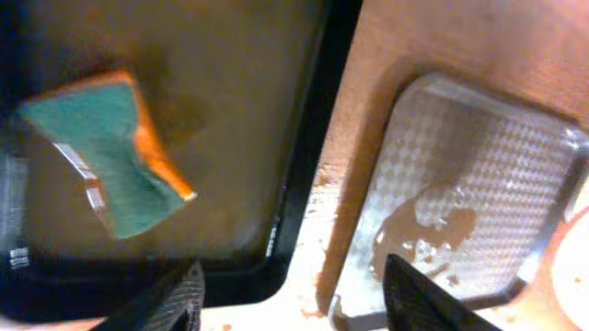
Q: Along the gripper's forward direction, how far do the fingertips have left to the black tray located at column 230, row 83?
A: 15.1 cm
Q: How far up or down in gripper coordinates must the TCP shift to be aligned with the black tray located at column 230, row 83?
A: up by 3.1 cm
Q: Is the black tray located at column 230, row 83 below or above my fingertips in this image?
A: above
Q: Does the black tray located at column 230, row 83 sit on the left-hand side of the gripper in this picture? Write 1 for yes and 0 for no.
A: 1
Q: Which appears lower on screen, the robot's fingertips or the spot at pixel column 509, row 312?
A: the spot at pixel column 509, row 312
